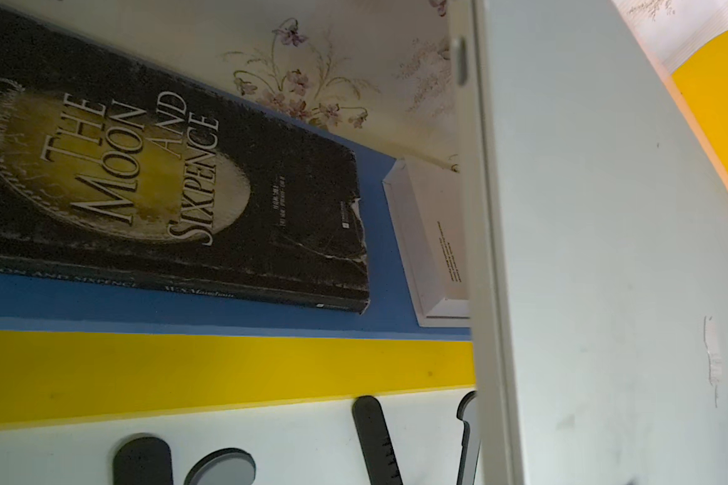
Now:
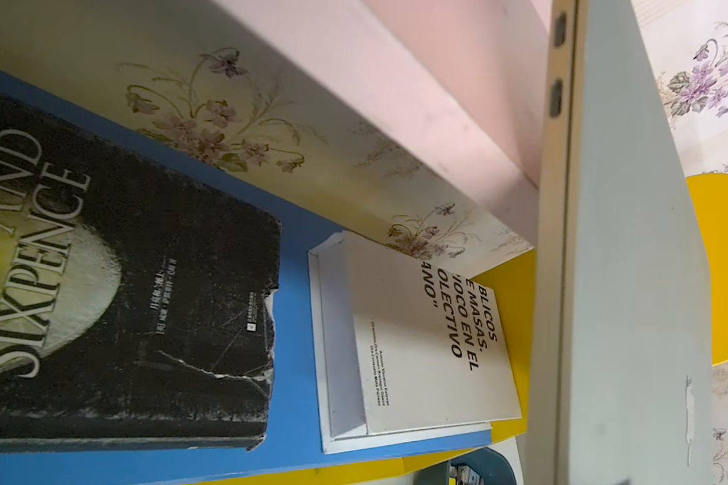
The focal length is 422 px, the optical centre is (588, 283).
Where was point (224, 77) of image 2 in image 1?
[293, 47]
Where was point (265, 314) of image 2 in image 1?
[354, 216]
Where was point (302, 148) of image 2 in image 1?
[363, 101]
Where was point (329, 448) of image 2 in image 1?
[423, 322]
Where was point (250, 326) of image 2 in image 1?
[345, 224]
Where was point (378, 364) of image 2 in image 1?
[448, 252]
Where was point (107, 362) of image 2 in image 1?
[252, 241]
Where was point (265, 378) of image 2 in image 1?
[362, 261]
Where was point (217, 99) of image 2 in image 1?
[293, 69]
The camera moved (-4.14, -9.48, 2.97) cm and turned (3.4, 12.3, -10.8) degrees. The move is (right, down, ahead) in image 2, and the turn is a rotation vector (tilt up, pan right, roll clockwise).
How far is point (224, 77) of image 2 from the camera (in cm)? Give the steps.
Match in image 1: (293, 47)
Lens distortion: small, but non-square pixels can throw off triangulation
Estimated depth: about 30.3 cm
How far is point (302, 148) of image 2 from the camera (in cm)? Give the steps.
Match in image 1: (363, 101)
Lens distortion: small, but non-square pixels can throw off triangulation
Estimated depth: about 37.2 cm
